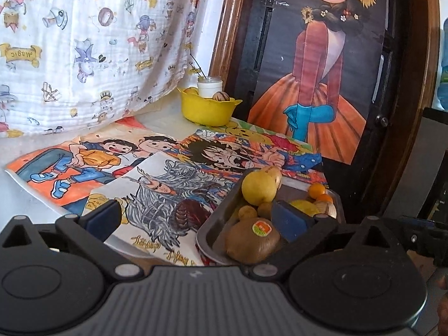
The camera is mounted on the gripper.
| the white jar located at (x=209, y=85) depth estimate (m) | 0.721 |
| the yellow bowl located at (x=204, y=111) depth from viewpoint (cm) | 72.7 |
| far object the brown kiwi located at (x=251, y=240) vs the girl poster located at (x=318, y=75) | girl poster |
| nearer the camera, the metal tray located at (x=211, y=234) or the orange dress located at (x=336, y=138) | metal tray |
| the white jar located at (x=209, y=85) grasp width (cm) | 7.8 |
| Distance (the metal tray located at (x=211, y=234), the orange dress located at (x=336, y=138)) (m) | 1.017 |
